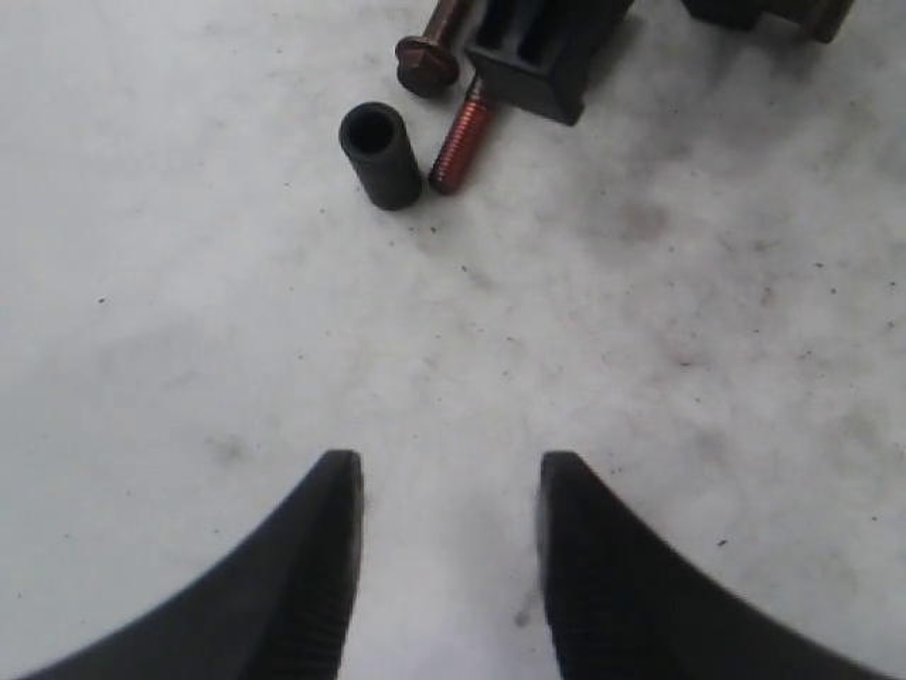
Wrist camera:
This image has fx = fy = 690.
The z-distance from the camera to the sleeve is 18 centimeters.
